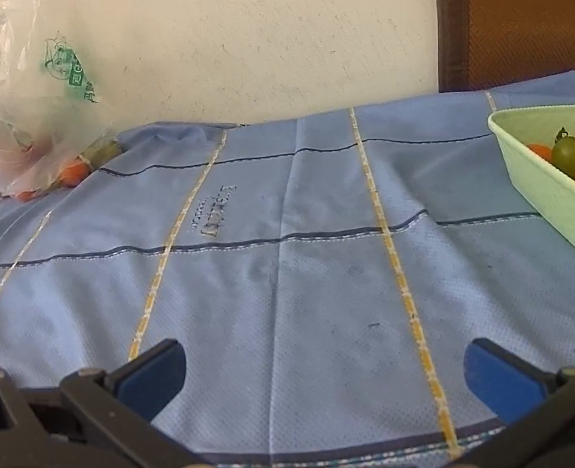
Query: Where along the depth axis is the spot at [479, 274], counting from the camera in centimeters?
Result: Approx. 23.9 cm.
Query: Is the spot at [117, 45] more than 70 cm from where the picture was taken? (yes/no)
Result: No.
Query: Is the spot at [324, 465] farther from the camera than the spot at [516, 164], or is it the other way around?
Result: The spot at [516, 164].
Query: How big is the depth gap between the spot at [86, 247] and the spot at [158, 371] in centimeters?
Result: Approx. 22.8 cm.
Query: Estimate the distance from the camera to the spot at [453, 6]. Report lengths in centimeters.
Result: Approx. 42.8 cm.
